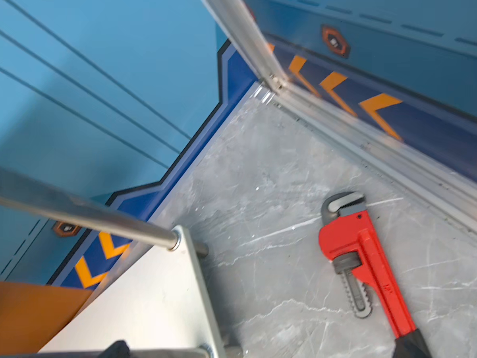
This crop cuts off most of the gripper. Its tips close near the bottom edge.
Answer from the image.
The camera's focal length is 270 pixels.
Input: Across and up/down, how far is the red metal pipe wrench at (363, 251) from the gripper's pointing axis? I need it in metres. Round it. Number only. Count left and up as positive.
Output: [-0.11, -0.09]
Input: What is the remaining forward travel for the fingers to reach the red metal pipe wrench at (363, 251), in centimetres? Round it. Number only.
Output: 19
